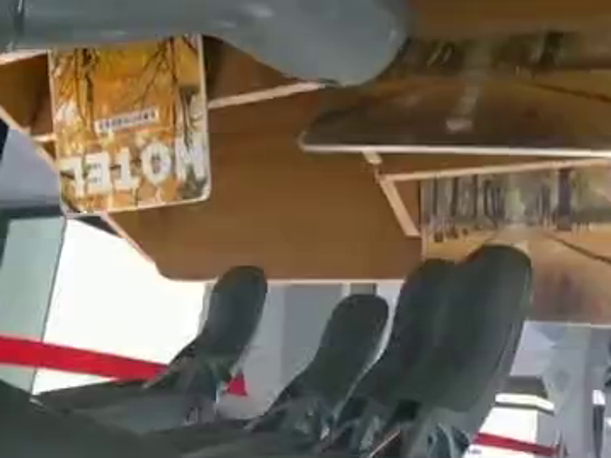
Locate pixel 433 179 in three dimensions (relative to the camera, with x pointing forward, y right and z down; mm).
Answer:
(186, 33, -12)

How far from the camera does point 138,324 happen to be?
3460 millimetres

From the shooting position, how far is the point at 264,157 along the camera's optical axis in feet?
0.787

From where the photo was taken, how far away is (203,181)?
182mm

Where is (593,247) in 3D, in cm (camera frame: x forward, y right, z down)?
(16.9, 6.9, 0.4)

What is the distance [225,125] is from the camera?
0.248 m

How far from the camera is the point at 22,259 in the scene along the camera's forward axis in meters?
3.114

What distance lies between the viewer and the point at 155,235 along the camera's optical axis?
249 mm

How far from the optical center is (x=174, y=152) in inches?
7.41

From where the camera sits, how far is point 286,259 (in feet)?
0.729

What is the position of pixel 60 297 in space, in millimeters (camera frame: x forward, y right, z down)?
(3043, -966, 279)

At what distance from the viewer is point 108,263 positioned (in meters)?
3.304
